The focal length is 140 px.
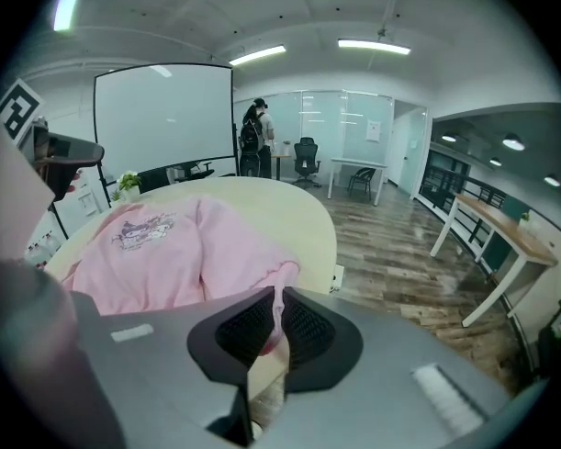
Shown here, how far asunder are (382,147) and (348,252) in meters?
2.997

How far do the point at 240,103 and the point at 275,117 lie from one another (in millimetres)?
1277

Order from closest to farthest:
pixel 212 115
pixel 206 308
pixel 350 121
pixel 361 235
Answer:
1. pixel 206 308
2. pixel 212 115
3. pixel 361 235
4. pixel 350 121

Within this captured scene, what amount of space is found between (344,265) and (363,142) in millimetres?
3094

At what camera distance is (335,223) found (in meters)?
1.771

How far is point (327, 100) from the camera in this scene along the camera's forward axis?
250.3 centimetres

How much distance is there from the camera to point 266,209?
360 millimetres

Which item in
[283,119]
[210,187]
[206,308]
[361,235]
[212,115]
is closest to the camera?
[206,308]

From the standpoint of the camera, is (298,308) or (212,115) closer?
(298,308)

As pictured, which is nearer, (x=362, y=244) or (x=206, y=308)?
(x=206, y=308)

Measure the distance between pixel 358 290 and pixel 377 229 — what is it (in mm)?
1088

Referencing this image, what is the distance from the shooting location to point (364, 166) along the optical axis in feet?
6.734

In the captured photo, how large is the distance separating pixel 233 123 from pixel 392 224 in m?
2.386

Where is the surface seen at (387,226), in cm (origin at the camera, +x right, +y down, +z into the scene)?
(149.5, 3.4, 167.4)

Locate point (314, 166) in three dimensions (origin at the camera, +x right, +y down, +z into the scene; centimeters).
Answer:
(76.7, -130.5, 294.2)

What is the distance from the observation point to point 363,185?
3.008 meters

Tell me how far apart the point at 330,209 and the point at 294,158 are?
1.923 m

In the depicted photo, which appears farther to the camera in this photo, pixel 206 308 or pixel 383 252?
pixel 383 252

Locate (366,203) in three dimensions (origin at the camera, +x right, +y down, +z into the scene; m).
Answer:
(1.646, -0.396, 2.382)

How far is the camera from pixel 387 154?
8.549ft

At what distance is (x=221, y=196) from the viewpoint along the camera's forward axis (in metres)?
0.456

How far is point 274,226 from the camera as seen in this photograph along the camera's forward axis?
0.949 feet

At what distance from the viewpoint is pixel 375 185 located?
9.672 feet
